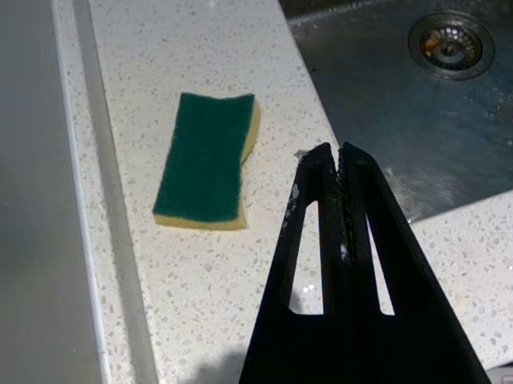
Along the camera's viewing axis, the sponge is 37 centimeters out.
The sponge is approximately 6 centimeters in width.
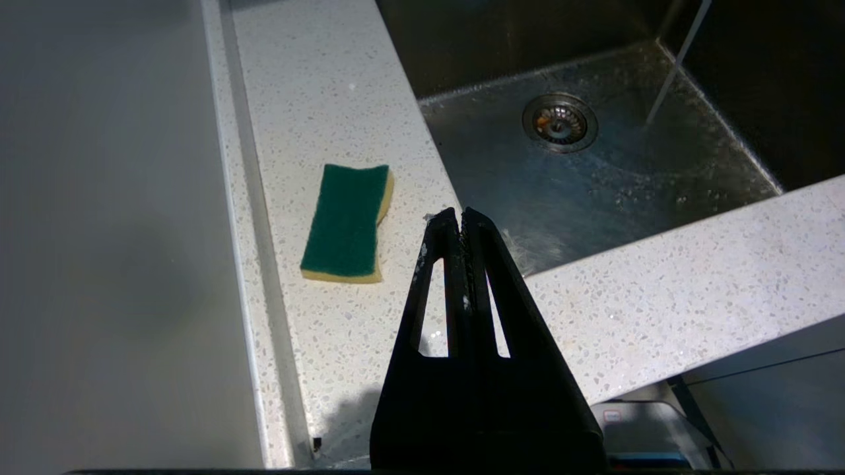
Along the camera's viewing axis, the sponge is 37 centimeters out.
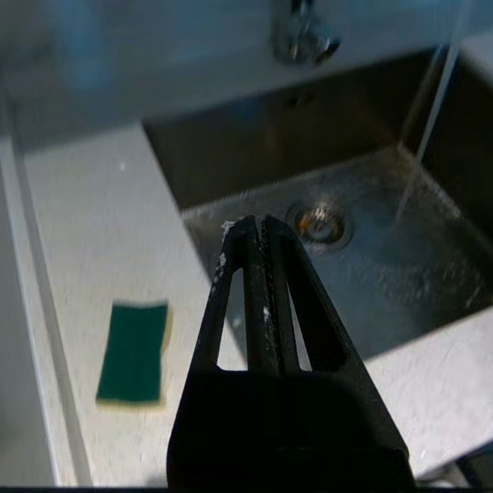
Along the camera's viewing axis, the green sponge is 43 centimeters out.
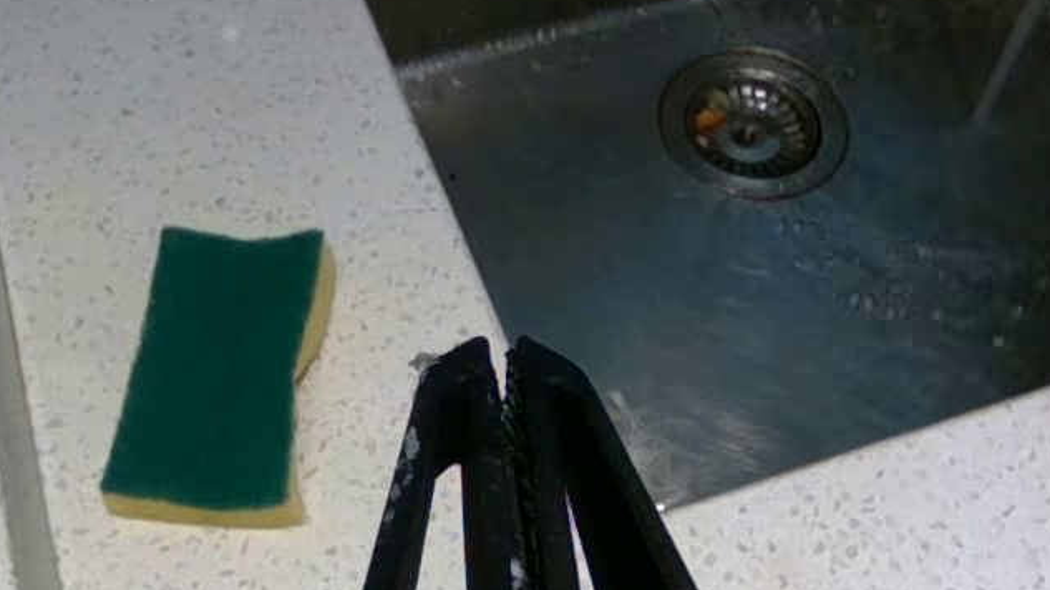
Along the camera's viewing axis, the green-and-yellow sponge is 37 centimeters out.
